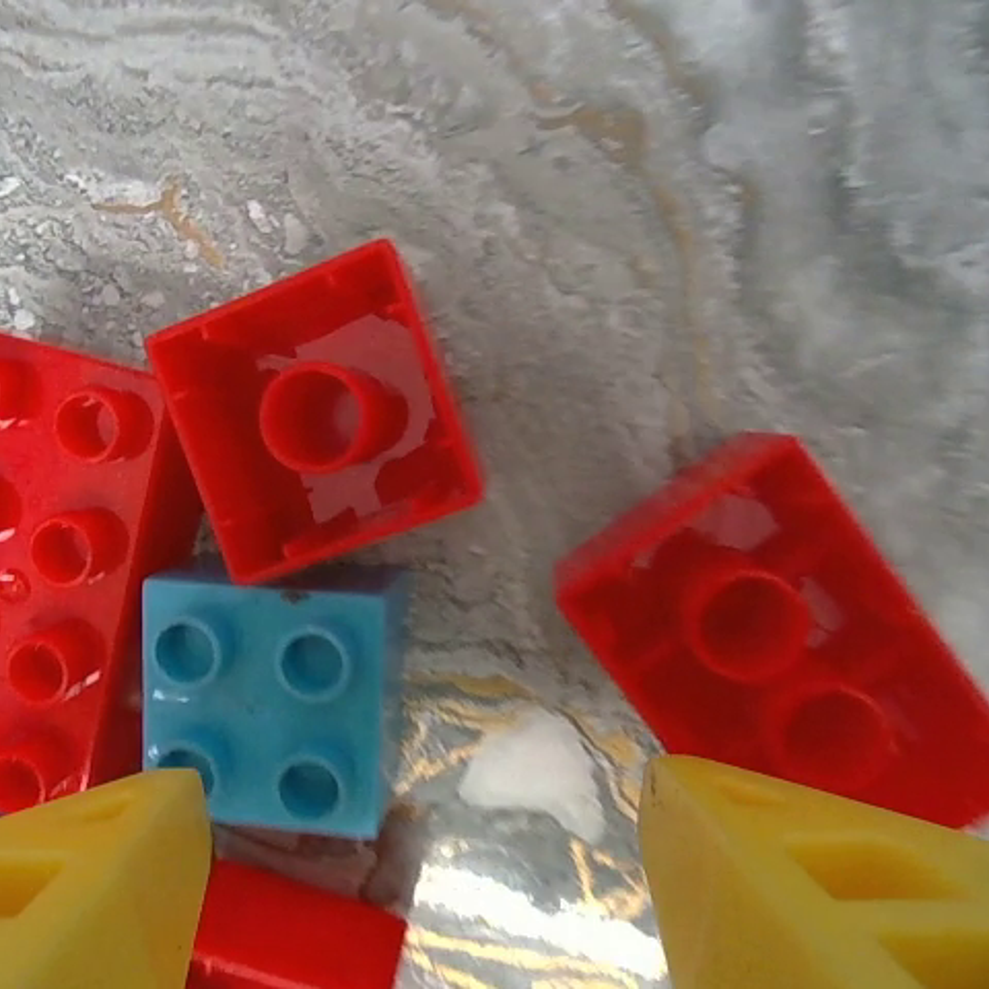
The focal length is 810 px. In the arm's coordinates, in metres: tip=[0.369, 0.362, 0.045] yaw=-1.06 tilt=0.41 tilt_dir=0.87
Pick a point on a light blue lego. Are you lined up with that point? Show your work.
Light blue lego: pixel (273, 689)
Spot straight below the gripper: (450, 725)
Gap right in the picture ≈ -0.019 m
Gap up in the picture ≈ 0.011 m
Picture right, in the arm's axes = (cos(yaw), sin(yaw)) = (cos(-1.06), sin(-1.06)) = (0.489, -0.872)
Picture up, in the arm's axes = (-sin(yaw), cos(yaw)) = (0.872, 0.489)
Move = gap right * picture right + gap up * picture up = -0.019 * (0.489, -0.872) + 0.011 * (0.872, 0.489) = (0.000, 0.022) m
Target = tip + move = (0.369, 0.362) + (0.000, 0.022) = (0.369, 0.384) m
Distance to move = sqrt(0.000^2 + 0.022^2) = 0.022 m
Lined up (within 0.02 m)? 0.022 >= 0.02, so no
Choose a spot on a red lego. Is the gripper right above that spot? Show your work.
Red lego: pixel (314, 411)
Spot straight below the gripper: (450, 725)
Gap right in the picture ≈ -0.014 m
Gap up in the picture ≈ 0.045 m
Picture right, in the arm's axes = (cos(yaw), sin(yaw)) = (cos(-1.06), sin(-1.06)) = (0.489, -0.872)
Picture up, in the arm's axes = (-sin(yaw), cos(yaw)) = (0.872, 0.489)
Move = gap right * picture right + gap up * picture up = -0.014 * (0.489, -0.872) + 0.045 * (0.872, 0.489) = (0.032, 0.034) m
Target = tip + move = (0.369, 0.362) + (0.032, 0.034) = (0.401, 0.396) m
Distance to move = sqrt(0.032^2 + 0.034^2) = 0.047 m
Lined up (within 0.02 m)? 0.047 >= 0.02, so no
